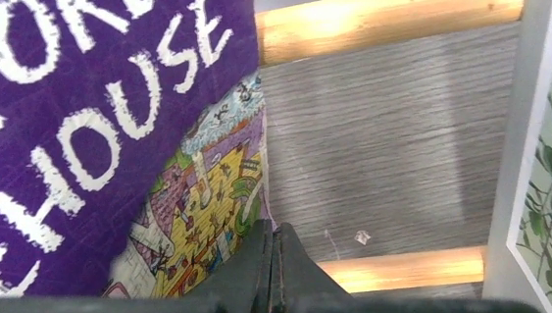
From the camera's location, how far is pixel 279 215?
243 millimetres

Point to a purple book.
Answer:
(16, 114)

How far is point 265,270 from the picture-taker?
0.10 m

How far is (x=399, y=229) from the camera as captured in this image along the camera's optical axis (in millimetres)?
228

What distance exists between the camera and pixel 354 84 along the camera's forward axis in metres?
0.24

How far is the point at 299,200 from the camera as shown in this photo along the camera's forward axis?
24.2 cm

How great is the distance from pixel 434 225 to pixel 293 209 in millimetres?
77

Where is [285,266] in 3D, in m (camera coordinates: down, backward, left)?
(0.026, -0.098, -0.002)

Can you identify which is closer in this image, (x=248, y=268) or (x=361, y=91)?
(x=248, y=268)

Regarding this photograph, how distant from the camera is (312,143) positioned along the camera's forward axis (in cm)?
24.5

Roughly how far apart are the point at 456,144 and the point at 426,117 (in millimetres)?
22

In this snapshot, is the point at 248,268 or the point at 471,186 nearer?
the point at 248,268

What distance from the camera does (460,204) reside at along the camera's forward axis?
22.3 cm

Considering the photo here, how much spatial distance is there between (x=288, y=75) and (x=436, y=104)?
8.5 cm

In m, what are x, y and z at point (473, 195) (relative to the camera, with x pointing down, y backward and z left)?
(0.021, -0.222, -0.105)

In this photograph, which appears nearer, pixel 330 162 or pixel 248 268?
pixel 248 268

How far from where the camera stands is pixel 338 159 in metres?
0.24

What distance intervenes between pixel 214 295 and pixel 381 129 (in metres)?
0.18
